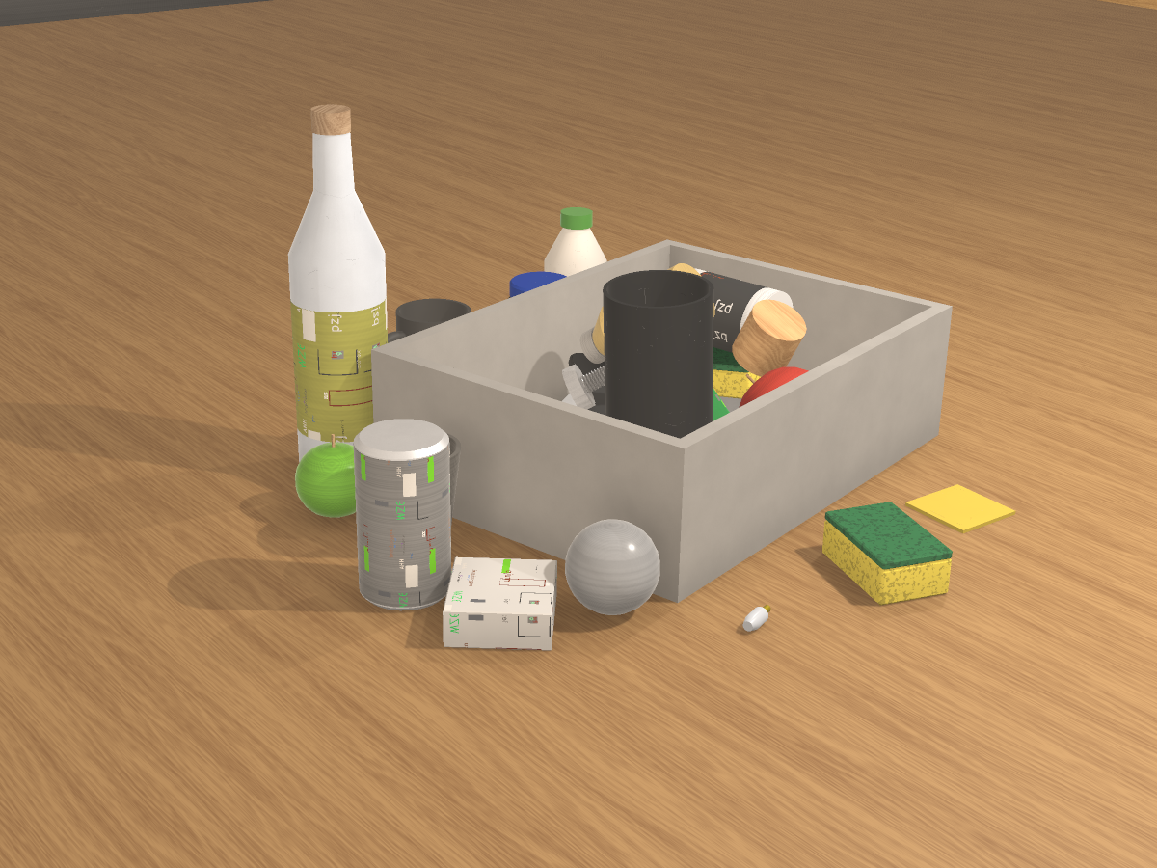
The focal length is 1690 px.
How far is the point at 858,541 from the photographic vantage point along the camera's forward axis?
122.2 centimetres

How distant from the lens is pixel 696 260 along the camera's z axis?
5.210ft

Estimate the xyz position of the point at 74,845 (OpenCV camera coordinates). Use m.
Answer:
(-0.280, 0.228, 0.939)

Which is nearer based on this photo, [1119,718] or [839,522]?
[1119,718]

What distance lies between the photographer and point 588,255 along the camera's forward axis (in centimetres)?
156.7

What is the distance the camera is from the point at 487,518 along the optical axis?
51.28 inches

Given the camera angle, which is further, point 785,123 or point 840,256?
point 785,123

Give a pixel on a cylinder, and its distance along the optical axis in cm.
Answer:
(768, 337), 136.2 cm

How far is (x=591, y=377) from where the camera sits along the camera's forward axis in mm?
1382

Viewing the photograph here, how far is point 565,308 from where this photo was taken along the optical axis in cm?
149.5

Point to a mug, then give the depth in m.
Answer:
(659, 350), 1.251 m

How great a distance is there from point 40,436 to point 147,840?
1.991 feet

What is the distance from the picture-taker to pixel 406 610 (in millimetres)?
1187

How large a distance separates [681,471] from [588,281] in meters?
0.388

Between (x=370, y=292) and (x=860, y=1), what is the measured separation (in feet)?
8.871

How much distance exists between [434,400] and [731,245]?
2.631 ft

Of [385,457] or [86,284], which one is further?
[86,284]

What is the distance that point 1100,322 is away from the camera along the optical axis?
70.14 inches

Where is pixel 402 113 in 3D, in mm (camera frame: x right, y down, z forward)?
(-276, -502, 2650)
